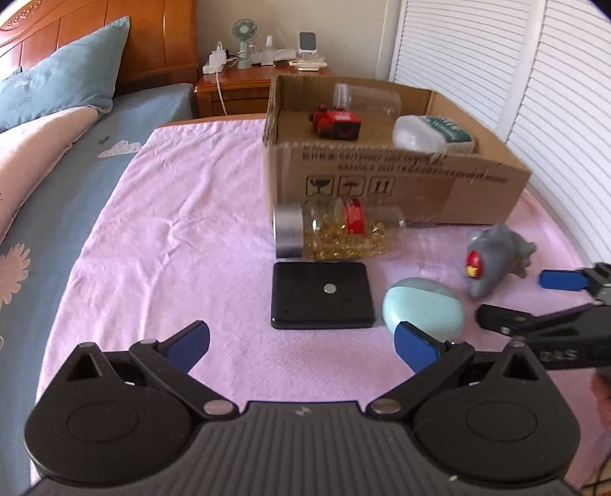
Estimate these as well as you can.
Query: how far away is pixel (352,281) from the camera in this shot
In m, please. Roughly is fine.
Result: 0.20 m
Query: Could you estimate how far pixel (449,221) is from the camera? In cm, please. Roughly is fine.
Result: 24 cm
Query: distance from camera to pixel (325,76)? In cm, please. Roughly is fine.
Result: 35 cm
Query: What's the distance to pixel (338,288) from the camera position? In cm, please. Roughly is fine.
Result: 19 cm
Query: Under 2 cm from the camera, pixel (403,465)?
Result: No
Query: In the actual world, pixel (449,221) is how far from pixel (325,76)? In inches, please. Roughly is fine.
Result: 10 in
